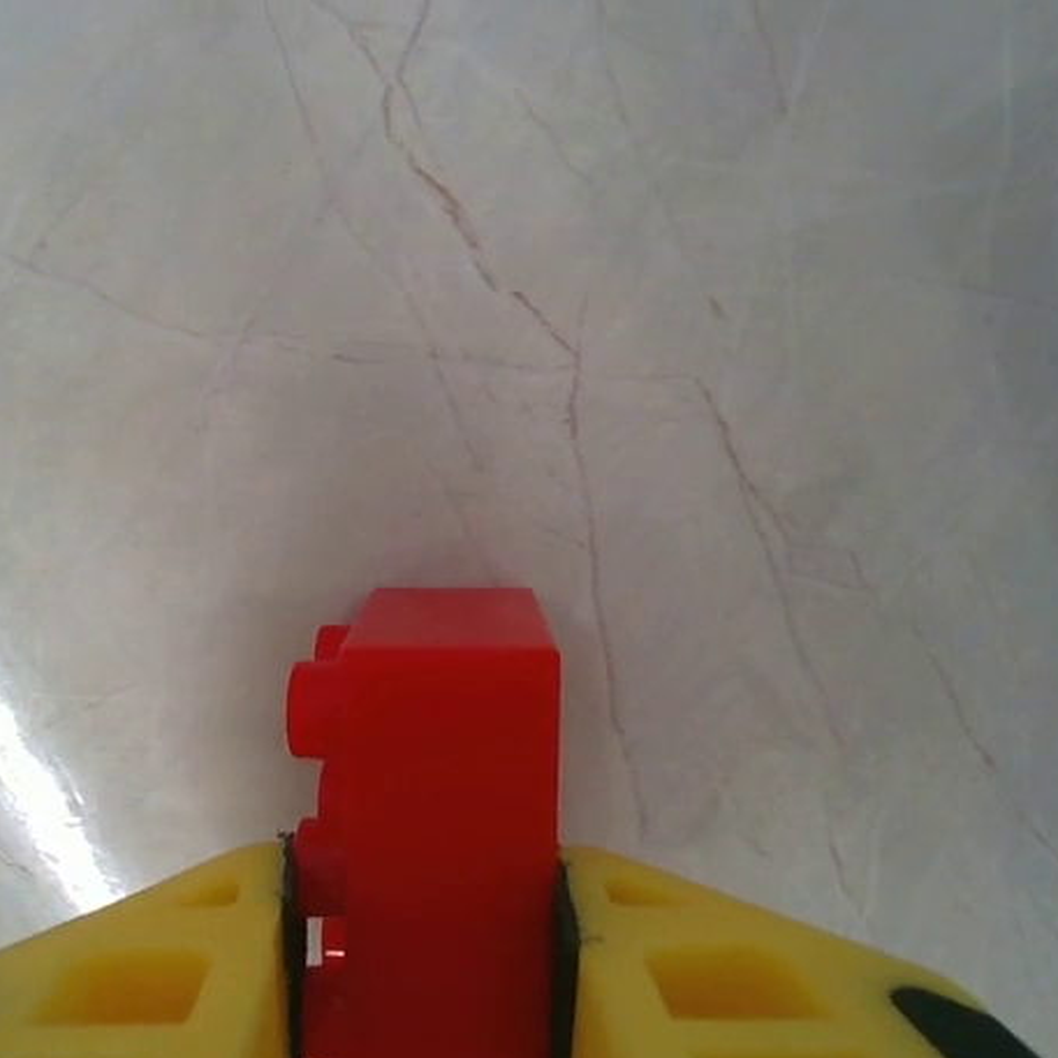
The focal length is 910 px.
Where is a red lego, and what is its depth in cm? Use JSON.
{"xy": [424, 702], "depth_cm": 8.0}
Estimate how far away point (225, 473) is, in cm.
10.6
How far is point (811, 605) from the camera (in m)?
0.111
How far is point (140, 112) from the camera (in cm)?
10.0
